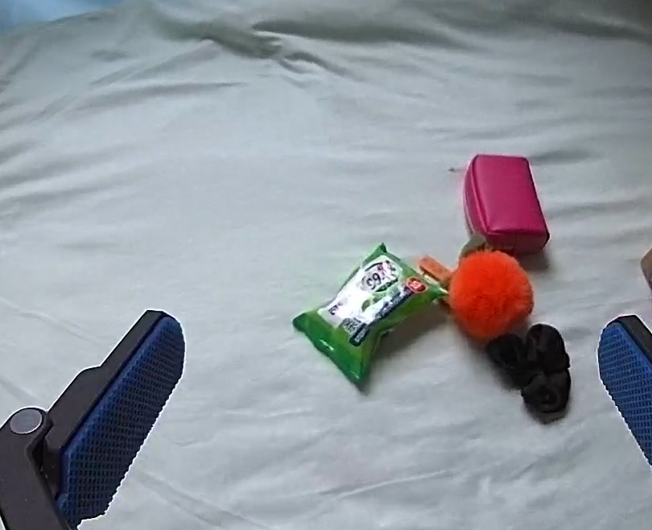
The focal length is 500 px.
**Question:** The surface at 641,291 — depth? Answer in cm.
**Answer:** 43.4cm

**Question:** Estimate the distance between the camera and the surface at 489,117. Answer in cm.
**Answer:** 54.0cm

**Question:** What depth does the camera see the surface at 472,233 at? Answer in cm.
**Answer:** 45.3cm

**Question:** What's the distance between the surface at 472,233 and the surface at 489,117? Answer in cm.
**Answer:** 17.6cm

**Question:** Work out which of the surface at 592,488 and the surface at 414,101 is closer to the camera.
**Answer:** the surface at 592,488

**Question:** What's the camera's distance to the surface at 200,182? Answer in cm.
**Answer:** 48.9cm

